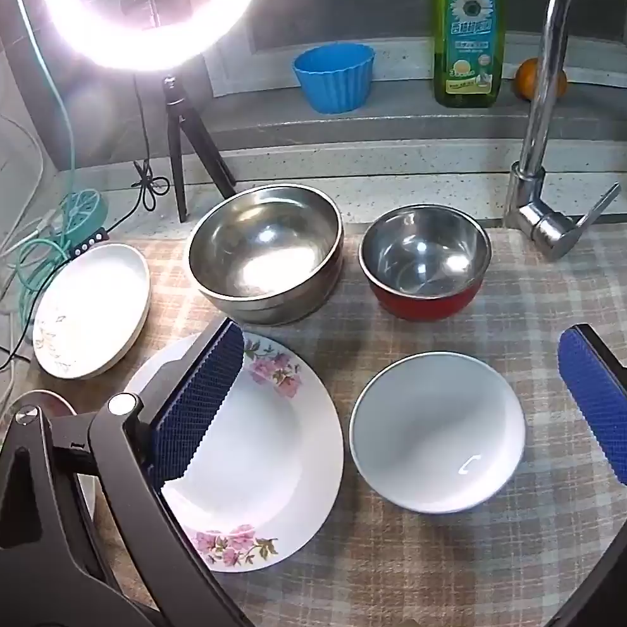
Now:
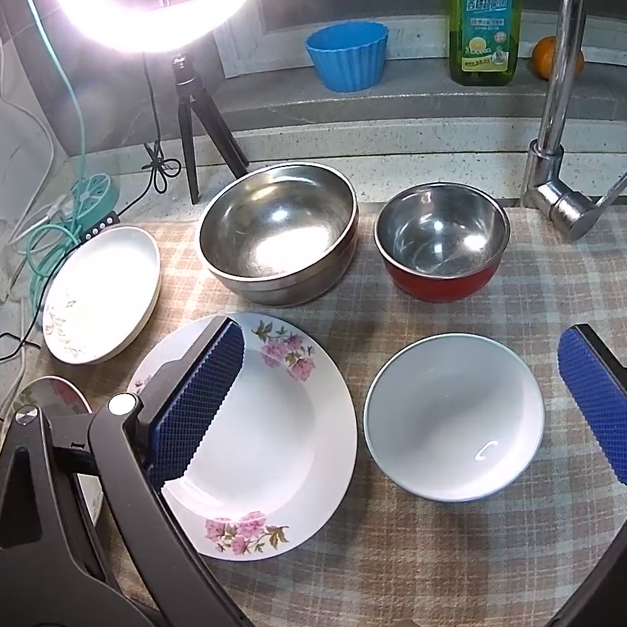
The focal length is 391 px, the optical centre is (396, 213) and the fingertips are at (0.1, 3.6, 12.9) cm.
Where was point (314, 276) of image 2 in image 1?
[301, 295]
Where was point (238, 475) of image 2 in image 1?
[227, 488]
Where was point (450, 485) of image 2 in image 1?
[435, 498]
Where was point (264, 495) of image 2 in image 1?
[252, 509]
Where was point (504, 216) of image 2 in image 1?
[486, 237]
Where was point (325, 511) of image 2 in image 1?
[312, 524]
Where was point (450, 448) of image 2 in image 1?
[434, 462]
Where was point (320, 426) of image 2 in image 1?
[307, 442]
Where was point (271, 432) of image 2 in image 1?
[259, 447]
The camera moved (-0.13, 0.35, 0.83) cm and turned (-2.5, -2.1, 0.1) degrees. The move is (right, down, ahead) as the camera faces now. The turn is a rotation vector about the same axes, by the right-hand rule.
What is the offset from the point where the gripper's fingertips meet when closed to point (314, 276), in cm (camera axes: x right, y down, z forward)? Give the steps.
In image 1: (301, 295)
Lens distortion: small
Without the rotation = (301, 295) rotated by (2.5, 2.1, -0.1) degrees = (317, 277)
Parallax in x = 317 - 314 = 3 px, too small to triangulate
Estimated depth ~ 29.0 cm
Right of the camera = (x - centre x) * depth / focal length = (314 - 396) * 29.0 / 391 = -6.1 cm
Down from the camera = (y - centre y) * depth / focal length = (276 - 213) * 29.0 / 391 = 4.7 cm
Offset = (right, down, depth) - fingertips = (-6.1, 4.7, 29.0) - (0.1, 3.6, 12.9) = (-6.2, 1.1, 16.1) cm
Would closing now pinch that exact spot? no
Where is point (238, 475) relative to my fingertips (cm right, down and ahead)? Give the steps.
In image 1: (227, 488)
Lens distortion: too large to triangulate
Estimated depth ~ 22.5 cm
Right of the camera ~ -11.8 cm
Down from the camera ~ 19.5 cm
Offset = (right, down, depth) - fingertips = (-11.8, 19.5, 22.5) - (0.1, 3.6, 12.9) = (-11.9, 15.9, 9.6) cm
Would closing now pinch that exact spot? no
